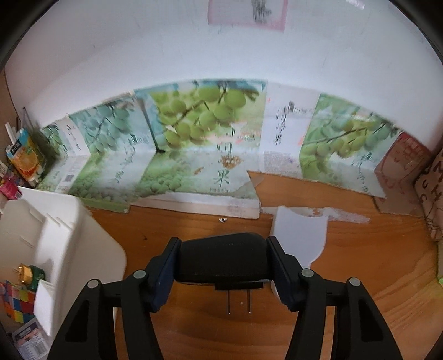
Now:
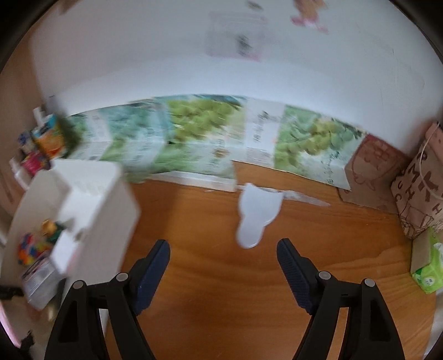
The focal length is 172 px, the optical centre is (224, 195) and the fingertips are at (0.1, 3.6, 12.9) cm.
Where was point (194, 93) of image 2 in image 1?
[191, 79]
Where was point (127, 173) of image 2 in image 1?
[107, 197]
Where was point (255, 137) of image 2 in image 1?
[277, 138]
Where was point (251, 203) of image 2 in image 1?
[291, 235]
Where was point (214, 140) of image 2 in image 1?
[219, 144]
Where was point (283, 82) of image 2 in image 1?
[315, 62]
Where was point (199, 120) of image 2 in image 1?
[199, 117]
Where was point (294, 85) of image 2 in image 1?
[329, 67]
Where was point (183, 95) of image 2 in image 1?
[176, 82]
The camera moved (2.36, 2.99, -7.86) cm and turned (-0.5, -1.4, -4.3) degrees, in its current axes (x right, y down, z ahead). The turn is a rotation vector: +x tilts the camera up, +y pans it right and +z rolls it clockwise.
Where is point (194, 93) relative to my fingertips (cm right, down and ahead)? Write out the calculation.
Match in image 1: (191, 79)
Lens distortion: noticeable, but triangulation still works here
With the camera's turn undone = (191, 79) rotated by (0.5, 1.4, 4.3) degrees = (204, 75)
Parallax in y = 75 - 93 = -18 px
Pixels from centre = 75 - 195 = -120 px
Depth = (focal length * move down - pixels from centre * move ahead) / parallax = (172 * 2.99 - (-120) * (-7.86)) / (-18) = (514.28 - 943.2) / (-18) = -428.92 / (-18) = 23.8 cm
Right of the camera ≈ -4.8 cm
Down from the camera ≈ -16.4 cm
Offset = (right, down, depth) - fingertips = (-4.8, -16.4, 23.8) - (0.1, 3.6, 12.9) = (-4.9, -20.0, 10.9) cm
Between the fingers? no
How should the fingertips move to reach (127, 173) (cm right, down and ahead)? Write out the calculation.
Match in image 1: (107, 197)
Lens distortion: too large to triangulate
Depth by eye ≈ 27.4 cm
Right of the camera ≈ -17.5 cm
Down from the camera ≈ -4.0 cm
Offset = (right, down, depth) - fingertips = (-17.5, -4.0, 27.4) - (0.1, 3.6, 12.9) = (-17.6, -7.6, 14.5) cm
Between the fingers? no
